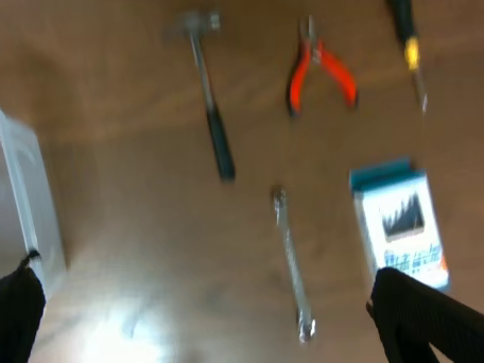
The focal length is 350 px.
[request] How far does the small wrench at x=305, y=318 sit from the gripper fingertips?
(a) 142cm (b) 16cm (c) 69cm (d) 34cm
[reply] d
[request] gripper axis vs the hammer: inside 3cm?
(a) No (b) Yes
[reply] a
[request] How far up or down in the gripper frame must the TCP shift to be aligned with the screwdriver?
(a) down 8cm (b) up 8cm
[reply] b
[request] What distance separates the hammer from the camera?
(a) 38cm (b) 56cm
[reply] a
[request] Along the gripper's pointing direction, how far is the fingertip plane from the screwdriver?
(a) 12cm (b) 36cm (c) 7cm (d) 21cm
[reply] b
